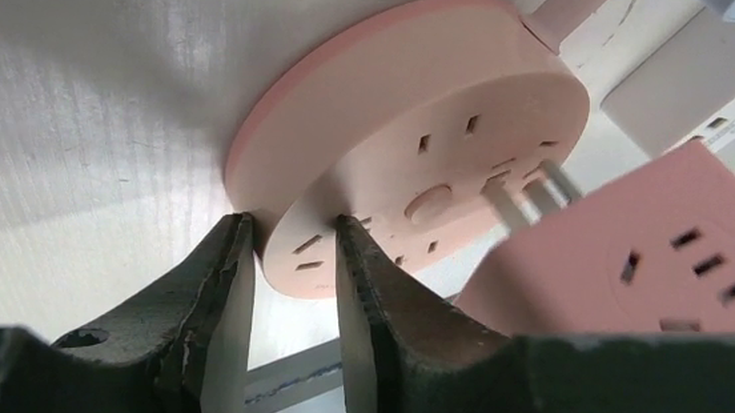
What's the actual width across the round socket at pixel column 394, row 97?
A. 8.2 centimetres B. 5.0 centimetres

A

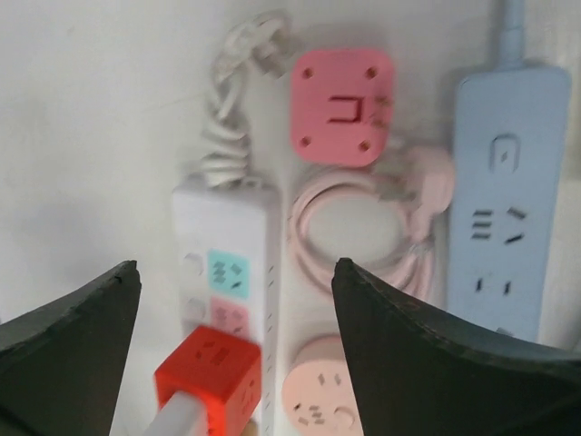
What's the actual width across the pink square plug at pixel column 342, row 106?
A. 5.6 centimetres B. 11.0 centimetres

A

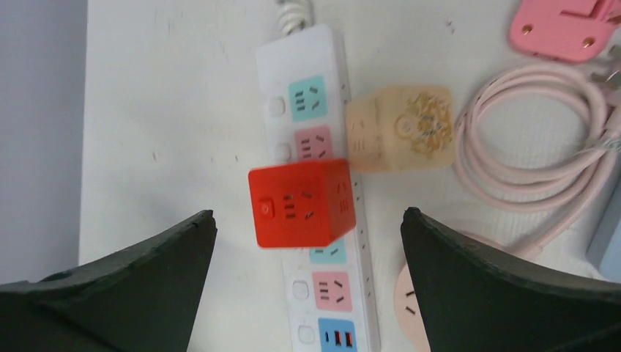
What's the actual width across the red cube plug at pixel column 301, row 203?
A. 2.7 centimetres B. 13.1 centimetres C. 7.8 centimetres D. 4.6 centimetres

C

